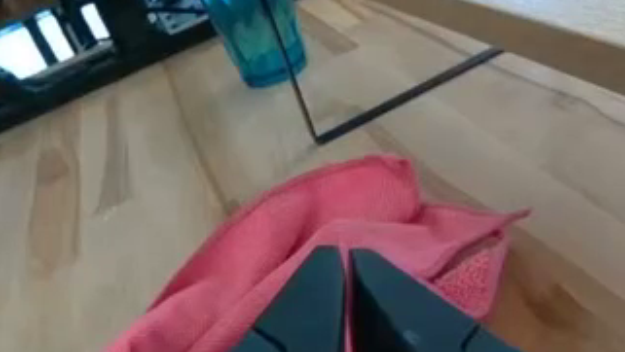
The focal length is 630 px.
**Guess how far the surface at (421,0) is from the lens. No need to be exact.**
Approximately 20 cm.

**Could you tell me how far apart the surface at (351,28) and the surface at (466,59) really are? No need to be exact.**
Approximately 16 cm.

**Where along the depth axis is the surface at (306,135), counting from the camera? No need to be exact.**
Approximately 46 cm.

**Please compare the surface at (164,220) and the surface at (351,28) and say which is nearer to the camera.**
The surface at (164,220).

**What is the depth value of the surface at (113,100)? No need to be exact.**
Approximately 66 cm.

